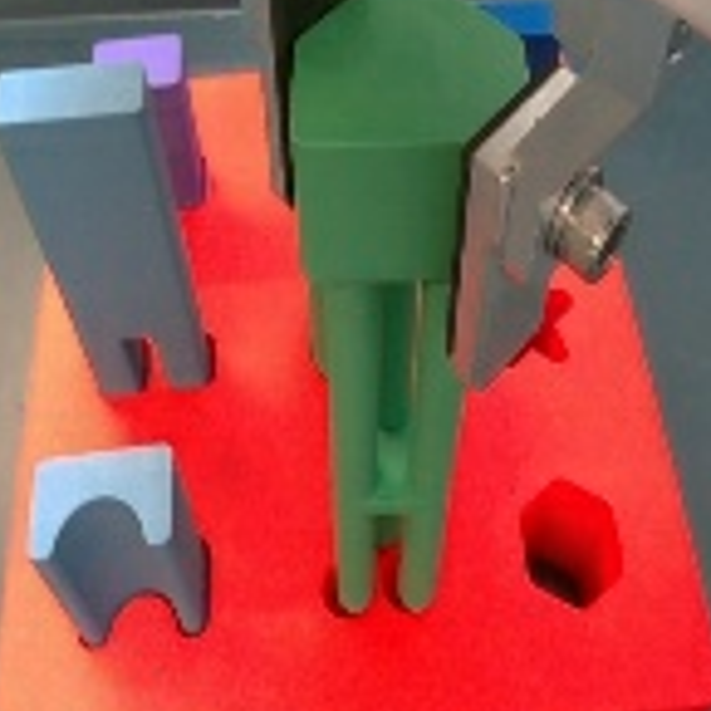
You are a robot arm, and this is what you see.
### Between the spot at [360, 213] and the spot at [316, 585], what's the distance in cm?
13.7 cm

### Depth order question: does the spot at [134, 46] come after the spot at [679, 684] going away from the camera?
Yes

### Tell me the distance between the camera and the spot at [267, 26]. Use cm.
14.2 cm

### The spot at [316, 585] — depth in cm?
24.9 cm

